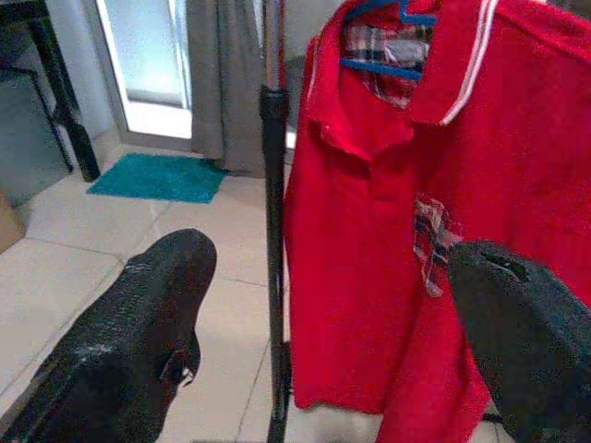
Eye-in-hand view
### How much extra distance from the camera does the spot at (378, 91) have compared with the spot at (127, 316)? Answer in a sentence.
Along the viewing axis, the spot at (378, 91) lies beyond the spot at (127, 316) by 32.8 centimetres.

### How far is the spot at (538, 244) from where the picture was taken? Answer in a sentence.
From where the picture was taken, the spot at (538, 244) is about 29.6 centimetres away.

### Which one's further back, the spot at (362, 276) or the spot at (434, 118)? Answer in a sentence.
Of the spot at (362, 276) and the spot at (434, 118), the one sitting further away is the spot at (362, 276).

